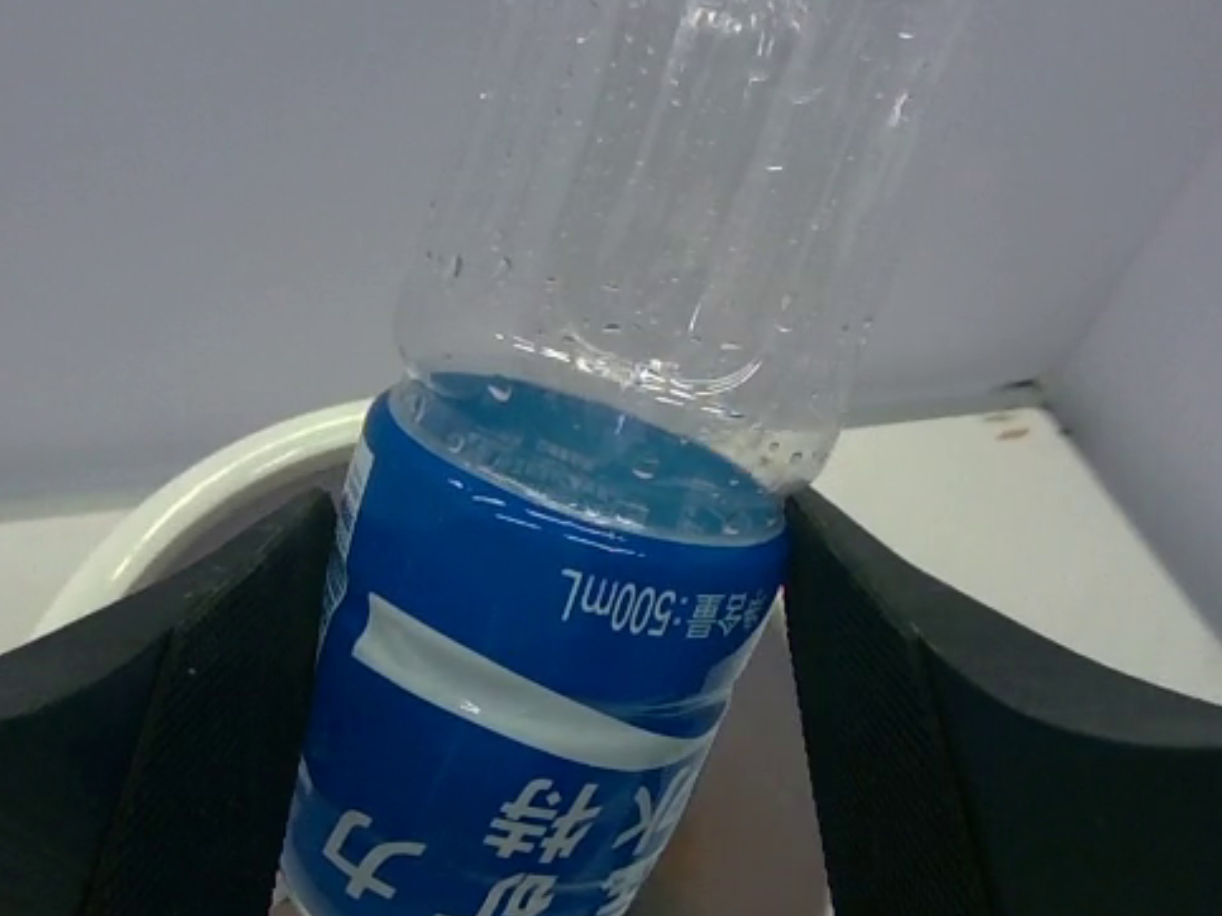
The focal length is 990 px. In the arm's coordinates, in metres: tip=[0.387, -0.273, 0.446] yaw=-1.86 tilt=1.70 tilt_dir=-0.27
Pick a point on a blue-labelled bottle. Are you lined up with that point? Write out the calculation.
Blue-labelled bottle: pixel (557, 651)
Going straight down, the gripper lands at: (551, 562)
Gap right in the picture ≈ -0.001 m
Gap up in the picture ≈ -0.029 m
Picture right, in the arm's axes = (cos(yaw), sin(yaw)) = (cos(-1.86), sin(-1.86)) = (-0.285, -0.958)
Picture up, in the arm's axes = (-sin(yaw), cos(yaw)) = (0.958, -0.285)
Move = gap right × picture right + gap up × picture up = -0.001 × (-0.285, -0.958) + (-0.029) × (0.958, -0.285) = (-0.027, 0.009) m
Target = tip + move = (0.387, -0.273) + (-0.027, 0.009) = (0.360, -0.264) m
Length of the move = √((-0.027)² + 0.009²) = 0.028 m
Lined up (within 0.02 m)? 0.028 ≥ 0.02, so no
